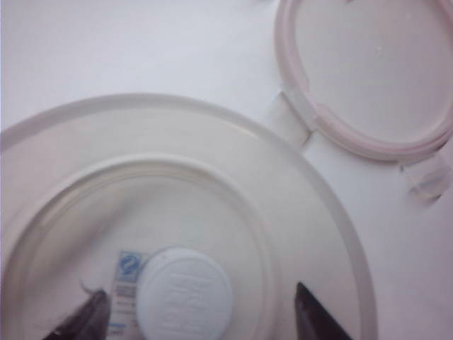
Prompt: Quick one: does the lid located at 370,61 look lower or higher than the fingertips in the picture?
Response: higher

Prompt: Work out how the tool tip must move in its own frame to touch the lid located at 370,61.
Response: right: 4.1 in; up: 1.4 in; forward: 6.6 in

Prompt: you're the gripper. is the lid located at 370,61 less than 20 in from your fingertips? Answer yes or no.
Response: yes

